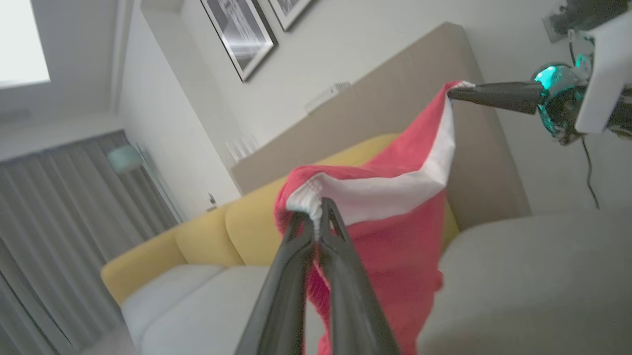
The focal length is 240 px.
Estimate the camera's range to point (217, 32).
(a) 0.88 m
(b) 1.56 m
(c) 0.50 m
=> b
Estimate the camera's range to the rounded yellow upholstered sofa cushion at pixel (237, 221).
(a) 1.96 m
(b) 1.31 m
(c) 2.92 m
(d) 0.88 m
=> b
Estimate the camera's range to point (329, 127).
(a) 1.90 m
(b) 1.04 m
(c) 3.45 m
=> b
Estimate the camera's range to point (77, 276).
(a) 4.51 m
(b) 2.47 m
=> b
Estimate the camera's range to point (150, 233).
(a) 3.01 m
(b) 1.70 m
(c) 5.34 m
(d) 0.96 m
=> a
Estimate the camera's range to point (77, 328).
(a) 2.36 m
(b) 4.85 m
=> a
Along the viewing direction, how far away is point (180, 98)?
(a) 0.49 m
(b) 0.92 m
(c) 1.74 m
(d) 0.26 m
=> c
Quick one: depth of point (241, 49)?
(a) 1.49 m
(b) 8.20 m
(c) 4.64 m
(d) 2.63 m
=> a
